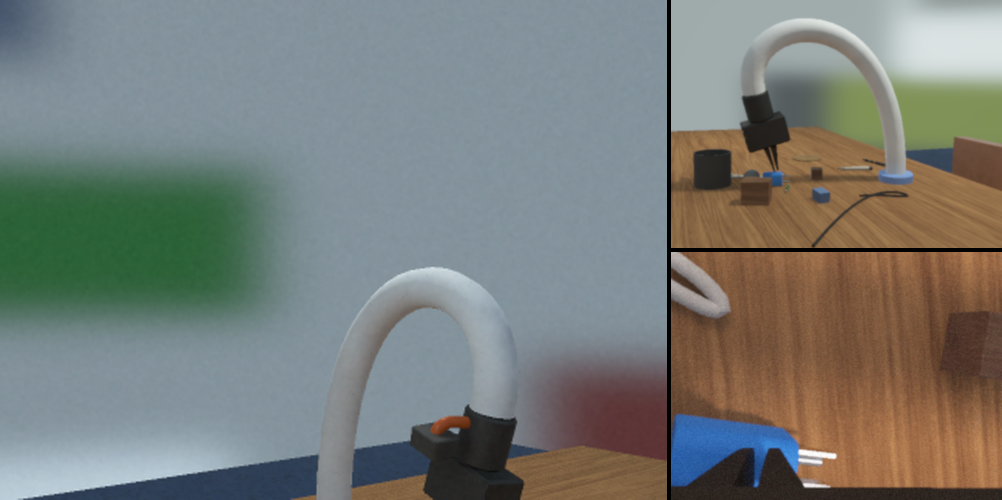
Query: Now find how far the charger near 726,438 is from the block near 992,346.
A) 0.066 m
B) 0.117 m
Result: B)
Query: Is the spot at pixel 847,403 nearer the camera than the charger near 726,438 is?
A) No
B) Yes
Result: A)
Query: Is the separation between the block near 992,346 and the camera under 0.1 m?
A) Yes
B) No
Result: B)
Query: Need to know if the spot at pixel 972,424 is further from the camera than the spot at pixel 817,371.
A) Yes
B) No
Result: A)
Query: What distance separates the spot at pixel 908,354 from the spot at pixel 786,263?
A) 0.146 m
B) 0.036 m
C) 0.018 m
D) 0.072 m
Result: D)
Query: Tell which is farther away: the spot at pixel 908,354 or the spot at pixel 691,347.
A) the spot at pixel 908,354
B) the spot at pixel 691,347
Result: A)
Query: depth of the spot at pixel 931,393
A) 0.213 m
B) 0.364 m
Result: A)
